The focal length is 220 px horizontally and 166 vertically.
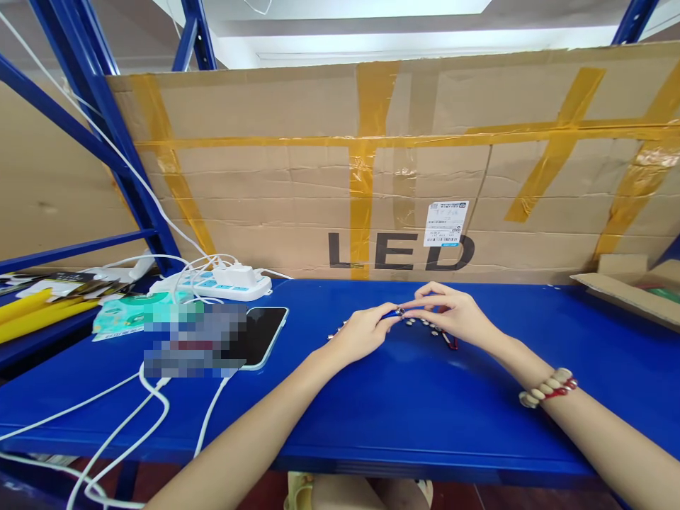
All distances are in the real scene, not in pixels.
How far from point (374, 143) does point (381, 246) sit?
27.0 cm

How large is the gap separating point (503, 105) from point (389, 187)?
0.252 m

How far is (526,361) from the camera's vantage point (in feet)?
0.755

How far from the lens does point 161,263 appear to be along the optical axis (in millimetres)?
566

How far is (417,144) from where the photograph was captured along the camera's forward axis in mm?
401

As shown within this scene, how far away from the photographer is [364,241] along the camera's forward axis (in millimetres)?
515

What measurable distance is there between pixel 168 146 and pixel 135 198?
15.9 centimetres

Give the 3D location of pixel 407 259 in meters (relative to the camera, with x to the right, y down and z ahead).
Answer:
(0.162, 0.015, 0.530)

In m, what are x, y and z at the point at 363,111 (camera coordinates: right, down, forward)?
(0.043, -0.335, 0.397)

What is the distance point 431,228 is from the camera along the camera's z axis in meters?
0.482

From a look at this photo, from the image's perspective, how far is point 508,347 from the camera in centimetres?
24.1

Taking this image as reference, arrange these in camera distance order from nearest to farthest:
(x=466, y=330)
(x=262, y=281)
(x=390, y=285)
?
1. (x=466, y=330)
2. (x=262, y=281)
3. (x=390, y=285)

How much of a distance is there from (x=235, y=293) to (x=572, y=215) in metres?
0.712

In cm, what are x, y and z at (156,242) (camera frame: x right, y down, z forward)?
(-42.9, -4.0, 53.1)

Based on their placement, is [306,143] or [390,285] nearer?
[306,143]

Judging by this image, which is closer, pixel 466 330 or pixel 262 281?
pixel 466 330

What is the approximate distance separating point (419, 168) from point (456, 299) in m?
0.320

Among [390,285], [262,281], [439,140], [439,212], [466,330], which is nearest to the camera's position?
[466,330]

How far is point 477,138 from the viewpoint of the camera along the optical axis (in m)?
0.388

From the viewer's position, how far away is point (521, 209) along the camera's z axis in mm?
438

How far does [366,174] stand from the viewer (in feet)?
1.413

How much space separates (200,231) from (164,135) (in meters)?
0.247

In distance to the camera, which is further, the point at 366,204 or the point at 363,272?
the point at 363,272
